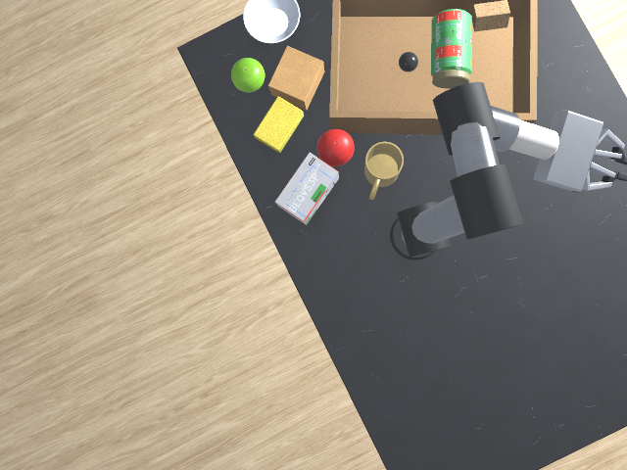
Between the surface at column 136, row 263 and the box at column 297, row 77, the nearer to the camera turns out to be the box at column 297, row 77.
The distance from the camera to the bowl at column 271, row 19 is 1.26 m.
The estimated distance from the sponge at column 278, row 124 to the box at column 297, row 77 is 0.10 m.
